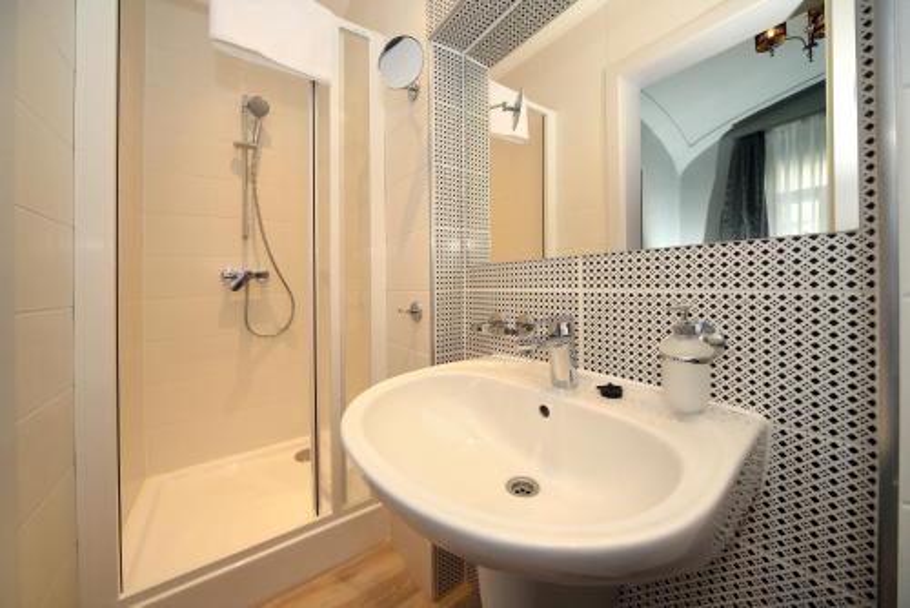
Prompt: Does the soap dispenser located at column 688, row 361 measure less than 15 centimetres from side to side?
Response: Yes

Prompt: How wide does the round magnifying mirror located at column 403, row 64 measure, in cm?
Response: 16.9

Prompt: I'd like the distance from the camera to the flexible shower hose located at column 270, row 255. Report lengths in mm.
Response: 1873

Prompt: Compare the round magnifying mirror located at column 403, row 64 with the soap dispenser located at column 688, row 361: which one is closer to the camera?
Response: soap dispenser

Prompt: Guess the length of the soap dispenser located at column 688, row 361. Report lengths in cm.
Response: 15.7

